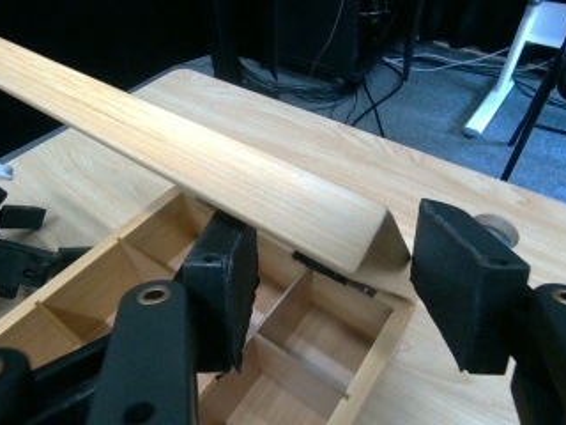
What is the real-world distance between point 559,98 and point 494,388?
177.7cm

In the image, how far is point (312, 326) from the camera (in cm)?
32.5

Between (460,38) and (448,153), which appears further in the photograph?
(460,38)

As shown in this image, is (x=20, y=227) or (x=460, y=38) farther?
(x=460, y=38)

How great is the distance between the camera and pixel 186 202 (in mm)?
354

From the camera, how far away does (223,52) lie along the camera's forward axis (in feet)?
4.924

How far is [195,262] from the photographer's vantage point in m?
0.072

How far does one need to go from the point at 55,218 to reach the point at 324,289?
0.320 m

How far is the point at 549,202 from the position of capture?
0.416 m

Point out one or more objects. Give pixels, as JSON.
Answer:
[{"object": "lid", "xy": [191, 169]}]

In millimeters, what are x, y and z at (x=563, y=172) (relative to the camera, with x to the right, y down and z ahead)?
(981, -140, 1298)

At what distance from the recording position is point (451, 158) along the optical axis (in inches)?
54.26

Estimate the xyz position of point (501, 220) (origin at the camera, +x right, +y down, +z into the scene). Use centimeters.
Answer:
(23.5, 0.9, 40.2)

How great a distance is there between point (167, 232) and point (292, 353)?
0.153 m

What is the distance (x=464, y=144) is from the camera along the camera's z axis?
1.430m

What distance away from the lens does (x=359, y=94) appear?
1689 millimetres

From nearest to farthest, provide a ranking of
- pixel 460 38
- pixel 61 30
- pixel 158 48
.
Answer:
pixel 61 30
pixel 158 48
pixel 460 38

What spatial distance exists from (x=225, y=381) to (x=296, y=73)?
5.523ft
